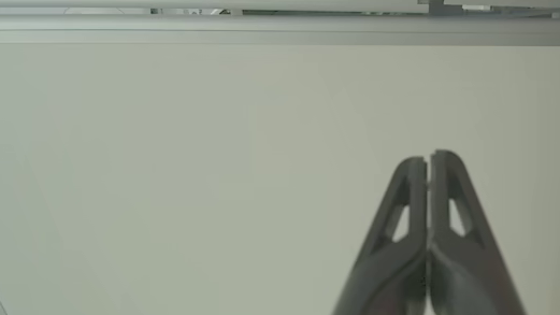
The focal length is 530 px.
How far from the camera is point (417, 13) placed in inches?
26.07

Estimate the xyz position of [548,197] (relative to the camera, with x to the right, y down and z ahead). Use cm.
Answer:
(39.4, 6.3, 72.7)

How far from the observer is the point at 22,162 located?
914 millimetres

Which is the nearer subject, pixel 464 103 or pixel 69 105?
pixel 464 103

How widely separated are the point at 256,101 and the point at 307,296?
0.36 metres

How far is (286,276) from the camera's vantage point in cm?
92.0

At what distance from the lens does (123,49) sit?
0.79 m

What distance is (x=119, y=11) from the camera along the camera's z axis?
0.76 meters

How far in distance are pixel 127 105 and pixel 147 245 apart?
245 millimetres

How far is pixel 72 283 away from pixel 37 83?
1.174 feet

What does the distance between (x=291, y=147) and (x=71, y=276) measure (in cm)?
45.8

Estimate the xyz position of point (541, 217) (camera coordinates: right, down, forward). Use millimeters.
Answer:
(391, 96, 747)

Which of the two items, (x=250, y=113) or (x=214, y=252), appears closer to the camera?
(x=250, y=113)

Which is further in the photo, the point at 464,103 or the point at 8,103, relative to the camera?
the point at 8,103

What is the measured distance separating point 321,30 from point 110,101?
0.32 metres

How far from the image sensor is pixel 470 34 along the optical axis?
0.65m

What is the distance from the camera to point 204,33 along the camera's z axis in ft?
2.46

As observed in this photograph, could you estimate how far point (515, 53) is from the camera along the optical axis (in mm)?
646

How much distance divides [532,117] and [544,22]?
13.6cm

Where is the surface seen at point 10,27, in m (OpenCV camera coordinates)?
(-0.347, -0.175, 0.802)

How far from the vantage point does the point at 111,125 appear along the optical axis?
0.85m
